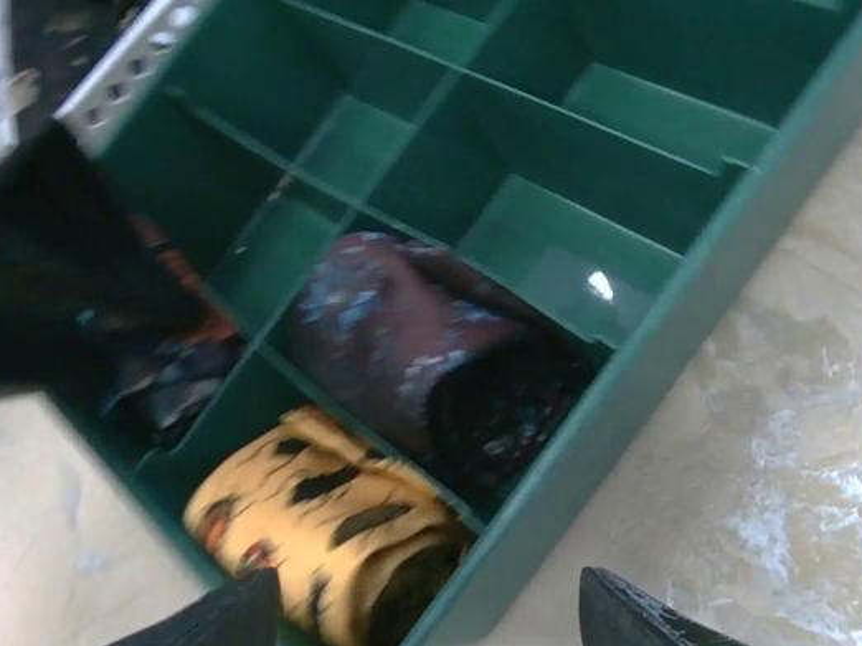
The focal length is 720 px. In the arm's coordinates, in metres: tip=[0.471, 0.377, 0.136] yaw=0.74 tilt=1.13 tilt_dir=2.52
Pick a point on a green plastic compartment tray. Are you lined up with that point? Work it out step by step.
Green plastic compartment tray: at (585, 139)
Going straight down, the gripper lands at: (476, 596)
Gap right in the picture ≈ 0.033 m
Gap up in the picture ≈ 0.146 m
Picture right, in the arm's axes = (cos(yaw), sin(yaw)) = (cos(0.74), sin(0.74)) = (0.738, 0.674)
Picture up, in the arm's axes = (-sin(yaw), cos(yaw)) = (-0.674, 0.738)
Move = gap right × picture right + gap up × picture up = 0.033 × (0.738, 0.674) + 0.146 × (-0.674, 0.738) = (-0.074, 0.130) m
New position = tip + move = (0.471, 0.377) + (-0.074, 0.130) = (0.397, 0.507) m
Length of the move = √((-0.074)² + 0.130²) = 0.150 m
Lined up (within 0.02 m)? 0.150 ≥ 0.02, so no
